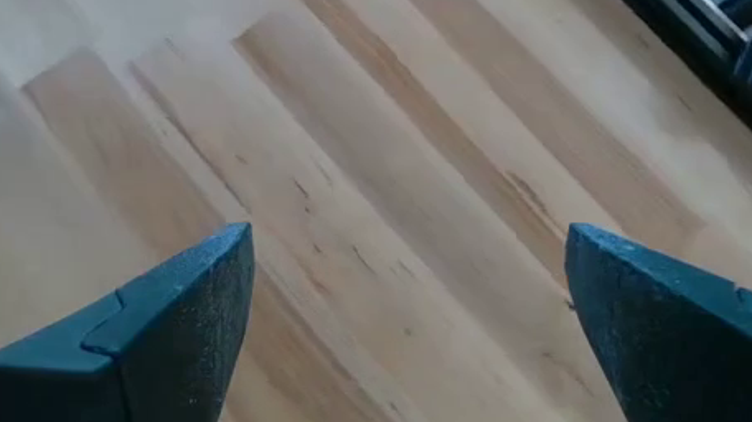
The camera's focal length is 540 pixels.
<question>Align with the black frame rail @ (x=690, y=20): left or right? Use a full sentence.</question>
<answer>The black frame rail @ (x=690, y=20) lies to the gripper's right.</answer>
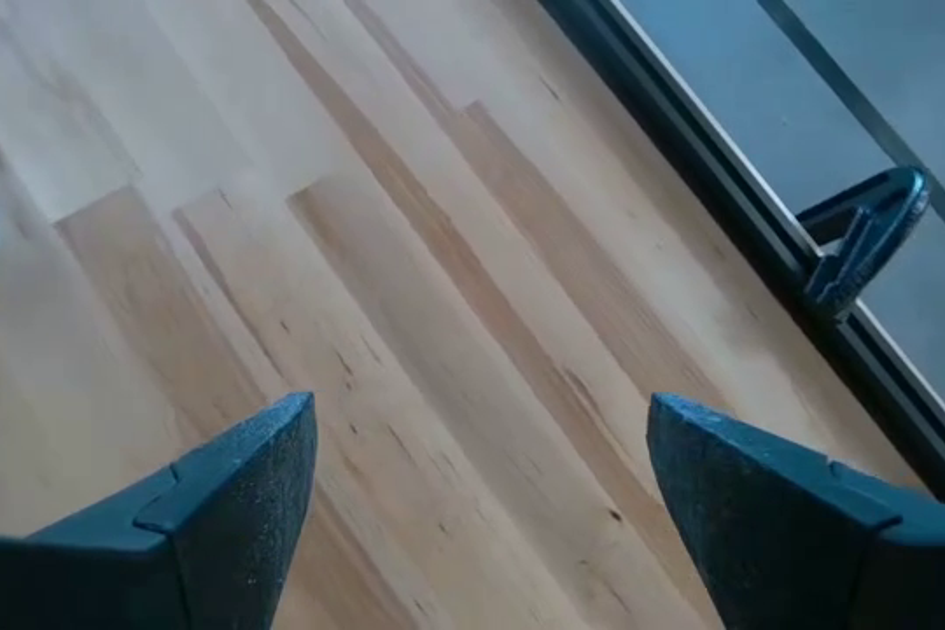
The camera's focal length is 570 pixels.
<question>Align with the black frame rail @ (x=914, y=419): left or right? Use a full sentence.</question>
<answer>The black frame rail @ (x=914, y=419) lies to the gripper's right.</answer>
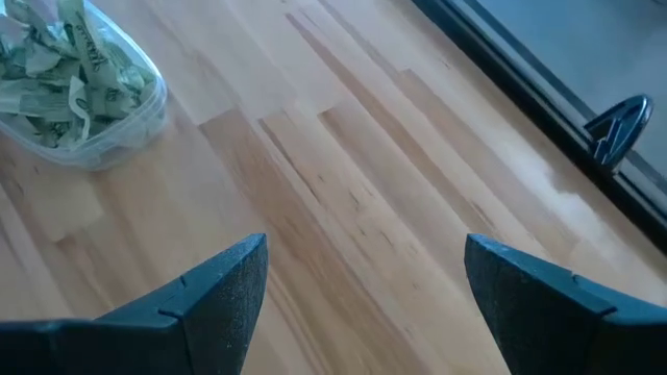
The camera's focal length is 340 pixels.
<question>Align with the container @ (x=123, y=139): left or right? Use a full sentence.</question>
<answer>The container @ (x=123, y=139) lies to the gripper's left.</answer>
